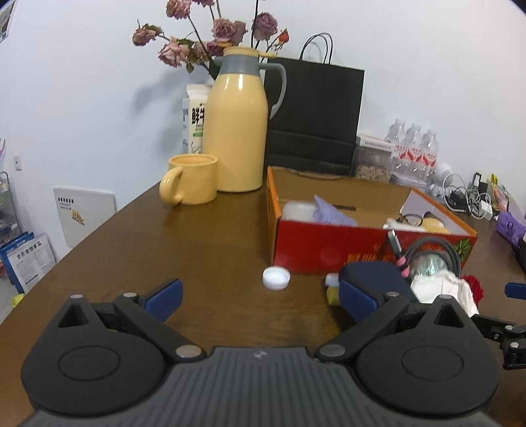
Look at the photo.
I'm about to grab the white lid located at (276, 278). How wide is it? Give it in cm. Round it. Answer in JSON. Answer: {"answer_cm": 3}
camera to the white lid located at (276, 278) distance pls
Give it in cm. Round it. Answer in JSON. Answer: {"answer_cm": 26}
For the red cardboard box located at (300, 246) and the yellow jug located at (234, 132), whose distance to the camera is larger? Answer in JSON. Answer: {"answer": "yellow jug"}
